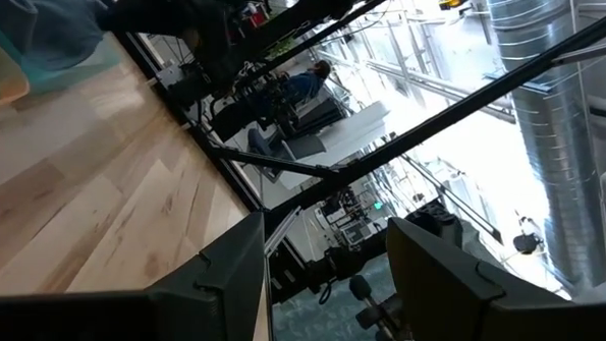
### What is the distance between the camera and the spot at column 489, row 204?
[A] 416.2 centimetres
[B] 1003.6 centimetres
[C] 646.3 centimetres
[A]

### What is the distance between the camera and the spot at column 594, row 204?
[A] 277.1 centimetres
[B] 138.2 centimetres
[A]

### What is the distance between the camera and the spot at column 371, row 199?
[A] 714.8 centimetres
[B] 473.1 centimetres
[B]

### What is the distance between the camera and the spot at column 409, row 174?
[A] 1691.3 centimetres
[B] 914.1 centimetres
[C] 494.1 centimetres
[C]

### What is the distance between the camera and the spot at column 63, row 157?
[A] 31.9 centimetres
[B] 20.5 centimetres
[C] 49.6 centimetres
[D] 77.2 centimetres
[A]

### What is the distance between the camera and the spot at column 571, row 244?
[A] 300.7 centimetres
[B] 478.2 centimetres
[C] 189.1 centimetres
[A]

